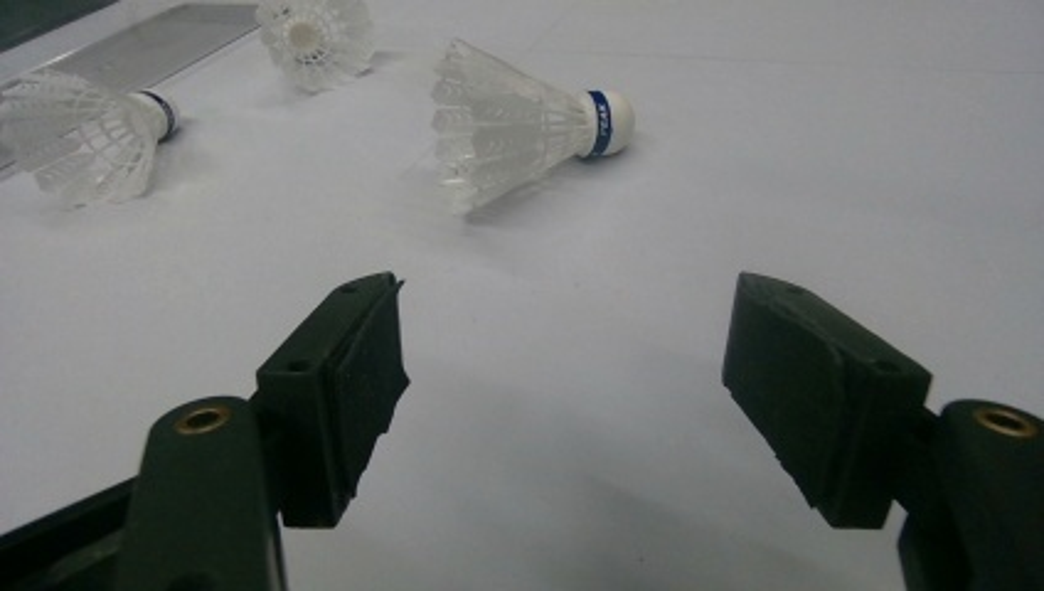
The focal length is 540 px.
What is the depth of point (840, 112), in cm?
22.8
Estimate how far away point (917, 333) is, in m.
0.147
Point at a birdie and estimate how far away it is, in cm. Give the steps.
Pixel: (316, 30)
Edges: (267, 46), (373, 46)
Apparent span = 373 - 267 = 106 px
Real span ≈ 5.9 cm
Depth = focal length × real span / apparent span = 540 × 5.9 / 106 = 30.1 cm
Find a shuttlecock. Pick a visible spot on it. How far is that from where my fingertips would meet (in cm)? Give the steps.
Where the fingertips would meet: pixel (563, 326), depth ≈ 11.2 cm
Shuttlecock: pixel (82, 131), depth ≈ 26.9 cm
Forward = object depth - fingertip depth = 26.9 - 11.2 = 15.7 cm
Right of the fingertips ≈ -23.1 cm
Down from the fingertips ≈ -8.9 cm
Total distance = √(forward² + right² + down²) = √(15.7² + (-23.1)² + (-8.9)²) = 29.3 cm
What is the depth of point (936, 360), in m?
0.141
